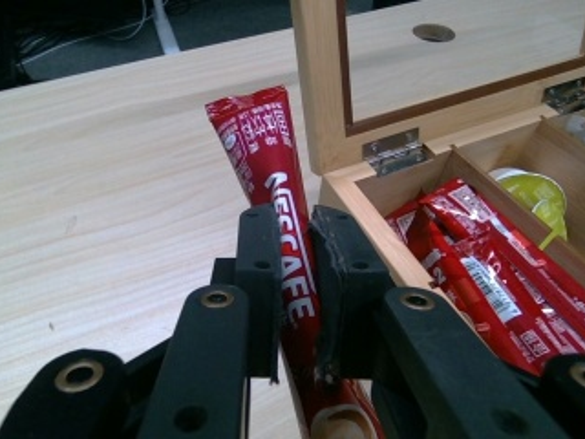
**Question:** Which of the red Nescafe stick sachet and the lid hinge at (392, 152) is at the greater distance from the camera? Reply in plain English.
**Answer:** The lid hinge is the farther one.

**Question:** Quick check: width of the lid hinge at (392, 152)? Reply in plain English.
**Answer:** 19 mm

**Question:** Checking: how far is the lid hinge at (392, 152) from the red Nescafe stick sachet at (249, 117)? Reply in plain English.
**Answer:** Around 132 mm.

